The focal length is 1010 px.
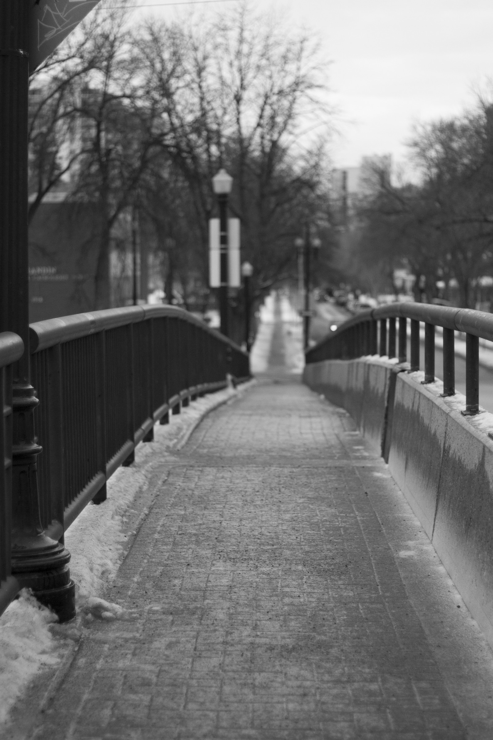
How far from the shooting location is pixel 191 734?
317 cm

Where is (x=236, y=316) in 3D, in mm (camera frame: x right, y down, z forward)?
(-544, -2801, 53000)

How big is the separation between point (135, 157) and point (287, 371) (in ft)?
78.6

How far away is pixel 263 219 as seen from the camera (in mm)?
45375

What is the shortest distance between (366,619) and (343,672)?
1.81 feet

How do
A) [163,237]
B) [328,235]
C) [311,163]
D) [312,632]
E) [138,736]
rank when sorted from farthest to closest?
[328,235] → [311,163] → [163,237] → [312,632] → [138,736]

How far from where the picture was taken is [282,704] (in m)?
3.38

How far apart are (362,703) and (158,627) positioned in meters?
1.02

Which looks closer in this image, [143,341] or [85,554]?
[85,554]

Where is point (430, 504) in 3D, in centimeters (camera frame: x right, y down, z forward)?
(99, 72, 540)

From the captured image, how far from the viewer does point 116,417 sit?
6484 millimetres

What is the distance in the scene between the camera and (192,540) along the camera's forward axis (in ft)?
17.6

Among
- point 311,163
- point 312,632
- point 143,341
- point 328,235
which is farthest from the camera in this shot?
point 328,235

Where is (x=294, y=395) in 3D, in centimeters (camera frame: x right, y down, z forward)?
(101, 54, 2130)

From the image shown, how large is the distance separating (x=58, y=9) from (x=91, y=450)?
2392 mm

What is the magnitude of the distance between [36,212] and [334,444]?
24.4m

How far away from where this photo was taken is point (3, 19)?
398 centimetres

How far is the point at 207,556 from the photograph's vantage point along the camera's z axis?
5.06 m

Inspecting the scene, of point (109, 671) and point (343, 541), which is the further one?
point (343, 541)

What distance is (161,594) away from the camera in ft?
14.7

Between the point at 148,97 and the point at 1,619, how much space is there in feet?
89.1

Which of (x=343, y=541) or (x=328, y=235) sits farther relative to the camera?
(x=328, y=235)

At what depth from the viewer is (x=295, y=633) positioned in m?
4.02
